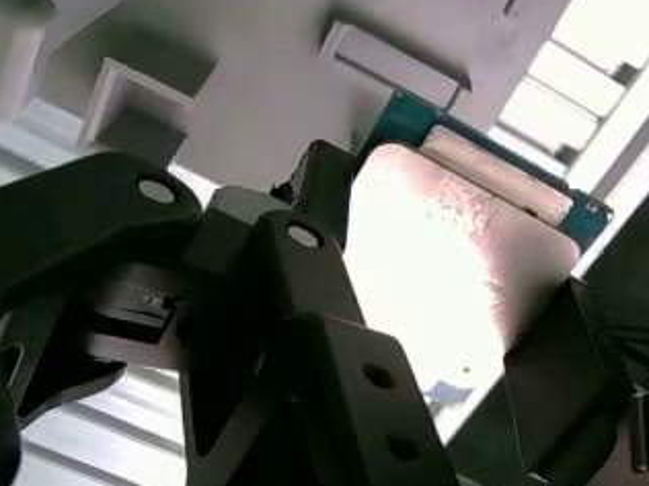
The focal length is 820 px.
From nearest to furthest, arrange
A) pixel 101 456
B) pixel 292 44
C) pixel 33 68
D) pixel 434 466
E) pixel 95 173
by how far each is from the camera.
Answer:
pixel 434 466 < pixel 95 173 < pixel 33 68 < pixel 292 44 < pixel 101 456

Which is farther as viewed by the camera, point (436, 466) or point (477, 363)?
point (477, 363)

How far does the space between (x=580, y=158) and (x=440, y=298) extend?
212 mm

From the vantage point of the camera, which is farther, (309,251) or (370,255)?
(370,255)

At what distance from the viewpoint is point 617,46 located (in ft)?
1.030

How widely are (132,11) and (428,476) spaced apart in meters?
0.278

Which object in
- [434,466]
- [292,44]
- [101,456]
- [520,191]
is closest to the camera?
[434,466]

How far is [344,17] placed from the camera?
313mm

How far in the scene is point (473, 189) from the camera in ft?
0.455

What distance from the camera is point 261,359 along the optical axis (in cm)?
10.1

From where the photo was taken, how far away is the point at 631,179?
338 mm

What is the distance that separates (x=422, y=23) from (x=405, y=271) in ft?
0.613

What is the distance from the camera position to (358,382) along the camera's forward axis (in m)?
0.086

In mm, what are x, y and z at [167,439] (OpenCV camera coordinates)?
(-83, 105, 435)

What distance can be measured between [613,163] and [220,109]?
6.44 inches

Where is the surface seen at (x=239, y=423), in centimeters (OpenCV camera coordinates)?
(-1.0, 2.2, 9.8)

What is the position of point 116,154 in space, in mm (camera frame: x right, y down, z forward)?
(-28, -12, 115)

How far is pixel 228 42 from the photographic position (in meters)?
0.321

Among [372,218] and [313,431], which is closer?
[313,431]

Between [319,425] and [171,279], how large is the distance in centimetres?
3.4

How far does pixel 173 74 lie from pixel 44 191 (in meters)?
0.210

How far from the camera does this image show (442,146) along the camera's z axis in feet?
0.450

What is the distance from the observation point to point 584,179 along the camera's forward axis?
1.120 ft
